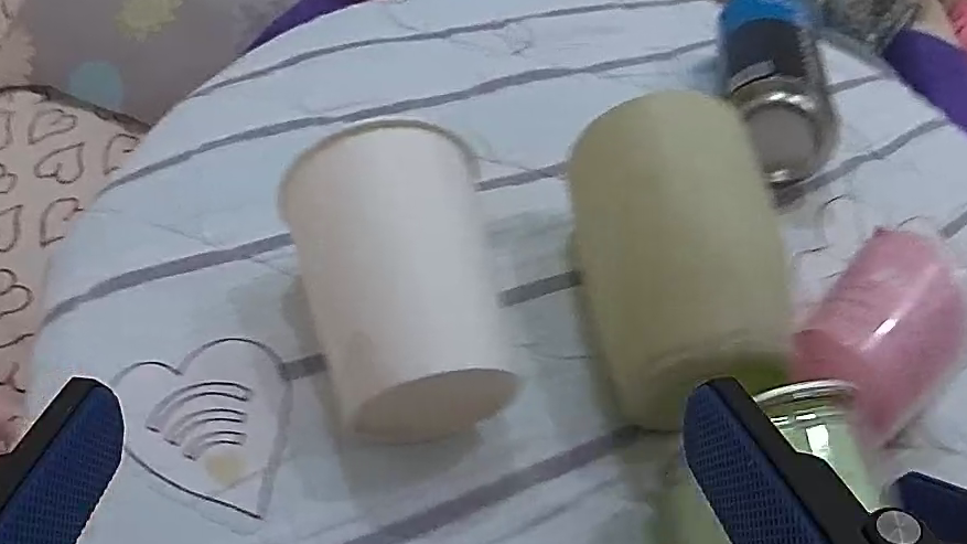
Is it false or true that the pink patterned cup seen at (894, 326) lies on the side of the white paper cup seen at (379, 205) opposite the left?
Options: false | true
true
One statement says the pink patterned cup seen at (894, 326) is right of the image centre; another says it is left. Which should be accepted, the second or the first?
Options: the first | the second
the first
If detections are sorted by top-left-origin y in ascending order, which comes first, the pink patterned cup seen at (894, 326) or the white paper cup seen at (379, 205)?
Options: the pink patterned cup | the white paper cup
the white paper cup
